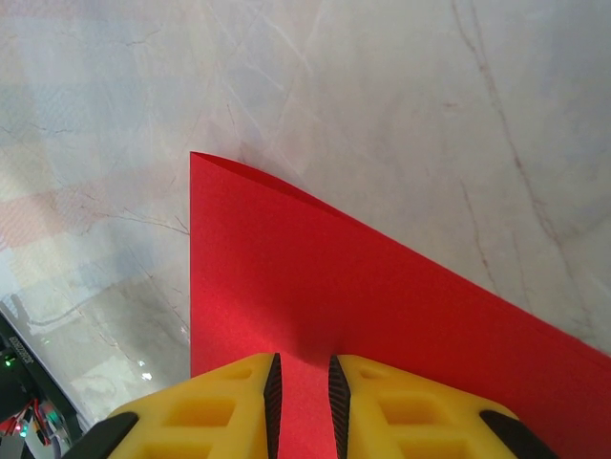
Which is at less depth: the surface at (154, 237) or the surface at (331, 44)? the surface at (331, 44)
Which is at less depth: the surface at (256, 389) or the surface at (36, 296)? the surface at (256, 389)
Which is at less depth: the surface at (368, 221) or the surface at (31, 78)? the surface at (368, 221)
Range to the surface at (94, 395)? 10.8 inches
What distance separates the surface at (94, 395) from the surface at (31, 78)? 8.9 inches
